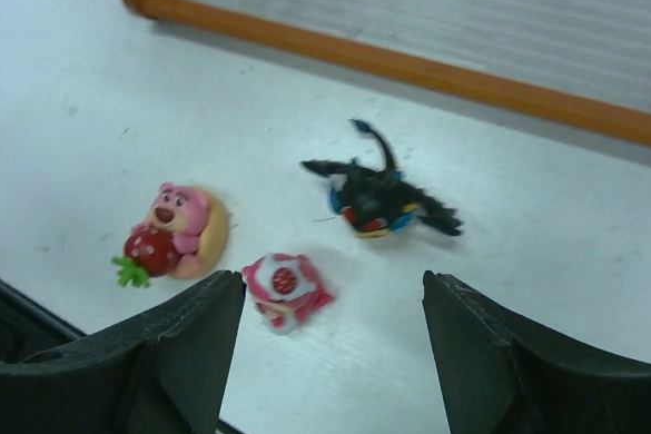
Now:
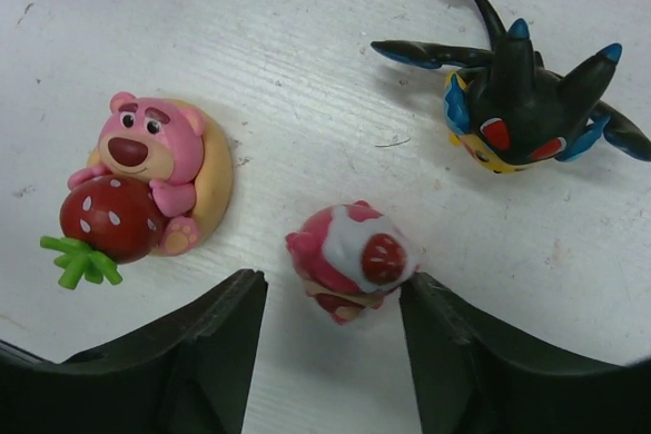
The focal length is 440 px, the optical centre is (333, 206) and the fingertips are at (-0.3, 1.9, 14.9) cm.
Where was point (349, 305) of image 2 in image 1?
[272, 310]
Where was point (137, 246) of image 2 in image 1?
[161, 267]
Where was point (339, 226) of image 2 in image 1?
[266, 262]
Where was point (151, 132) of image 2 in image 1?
[178, 205]
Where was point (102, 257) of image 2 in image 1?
[142, 271]
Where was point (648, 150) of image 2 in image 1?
[450, 229]
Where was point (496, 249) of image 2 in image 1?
[385, 290]
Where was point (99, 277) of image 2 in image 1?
[139, 283]
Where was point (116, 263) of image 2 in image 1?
[148, 276]
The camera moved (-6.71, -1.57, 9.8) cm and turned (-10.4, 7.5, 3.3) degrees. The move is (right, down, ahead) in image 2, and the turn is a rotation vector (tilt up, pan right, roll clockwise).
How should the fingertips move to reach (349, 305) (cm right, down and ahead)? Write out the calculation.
In image 1: (272, 310)
Lens distortion: small
Without the rotation = (272, 310) rotated by (10.4, -7.5, -3.3) degrees = (218, 235)
Shift in x = 218 − 349 = -131 px
Pixels from centre = 218 − 333 = -115 px
Depth = (focal length × move right − pixels from centre × move ahead) ÷ shift = (440 × (-6.71) − (-115) × 9.8) ÷ (-131) = (-2952.4 − (-1127)) ÷ (-131) = -1825.4 ÷ (-131) = 13.9 cm
Right of the camera = (x − centre x) × depth ÷ focal length = (349 − 333) × 13.9 ÷ 440 = 0.5 cm
Down from the camera = (y − centre y) × depth ÷ focal length = (305 − 206) × 13.9 ÷ 440 = 3.1 cm
Offset = (right, down, depth) − fingertips = (0.5, 3.1, 13.9) − (-0.3, 1.9, 14.9) = (0.8, 1.2, -1.0) cm
Between the fingers? yes
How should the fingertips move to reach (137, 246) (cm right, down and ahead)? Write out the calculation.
In image 1: (161, 267)
Lens distortion: small
Without the rotation = (161, 267) rotated by (10.4, -7.5, -3.3) degrees = (95, 200)
Shift in y = 200 − 246 = -46 px
Pixels from centre = 200 − 206 = -6 px
Depth = (focal length × move down − pixels from centre × move ahead) ÷ shift = (440 × (-1.57) − (-6) × 9.8) ÷ (-46) = (-690.8 − (-58.8)) ÷ (-46) = -632 ÷ (-46) = 13.7 cm
Right of the camera = (x − centre x) × depth ÷ focal length = (137 − 333) × 13.7 ÷ 440 = -6.1 cm
Down from the camera = (y − centre y) × depth ÷ focal length = (246 − 206) × 13.7 ÷ 440 = 1.2 cm
Offset = (right, down, depth) − fingertips = (-6.1, 1.2, 13.7) − (-0.3, 1.9, 14.9) = (-5.8, -0.7, -1.2) cm
Between the fingers? no
